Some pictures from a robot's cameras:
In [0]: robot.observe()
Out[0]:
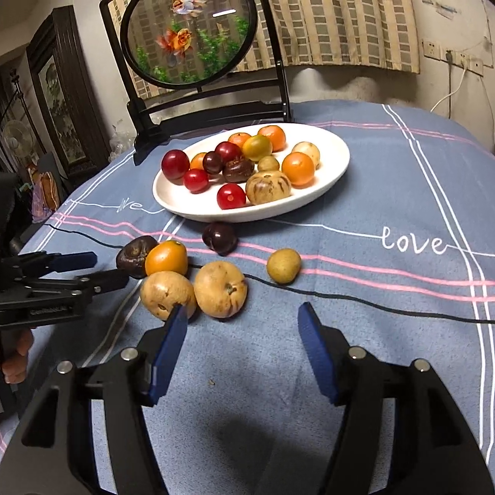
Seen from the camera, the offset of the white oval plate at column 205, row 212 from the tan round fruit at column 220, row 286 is 1.8 cm left, 5.9 cm up and 4.8 cm forward.
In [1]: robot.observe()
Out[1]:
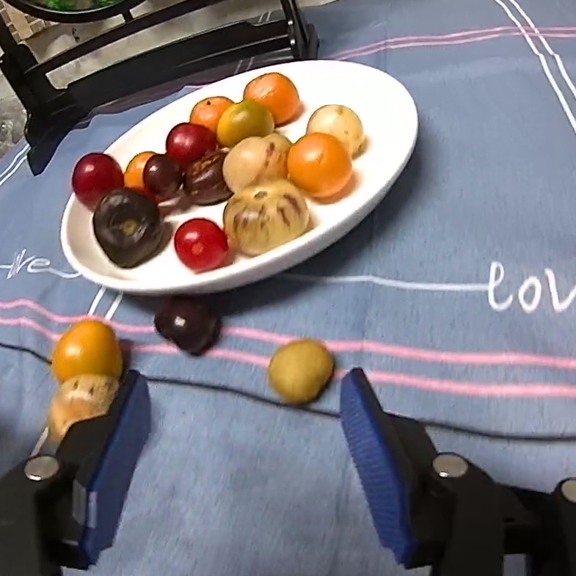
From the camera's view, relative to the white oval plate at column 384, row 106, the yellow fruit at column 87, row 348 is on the left.
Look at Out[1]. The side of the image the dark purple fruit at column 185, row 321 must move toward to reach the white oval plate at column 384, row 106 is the right.
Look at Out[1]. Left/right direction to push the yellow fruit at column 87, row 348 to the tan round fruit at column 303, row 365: right.
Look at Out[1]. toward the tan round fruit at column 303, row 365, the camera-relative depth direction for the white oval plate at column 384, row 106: closer
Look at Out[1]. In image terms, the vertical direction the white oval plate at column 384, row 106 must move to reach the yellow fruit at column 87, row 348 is down.
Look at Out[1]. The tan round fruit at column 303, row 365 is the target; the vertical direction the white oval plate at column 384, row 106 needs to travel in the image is down.
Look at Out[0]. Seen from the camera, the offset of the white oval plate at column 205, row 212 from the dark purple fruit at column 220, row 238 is 1.4 cm left, 2.3 cm up and 0.0 cm back.
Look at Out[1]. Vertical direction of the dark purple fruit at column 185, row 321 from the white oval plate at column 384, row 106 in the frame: down
